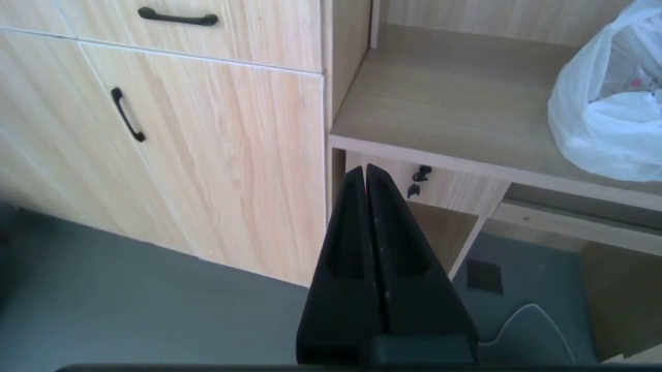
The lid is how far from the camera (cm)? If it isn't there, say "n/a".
n/a
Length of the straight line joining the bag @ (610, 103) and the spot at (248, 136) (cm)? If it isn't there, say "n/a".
54.3
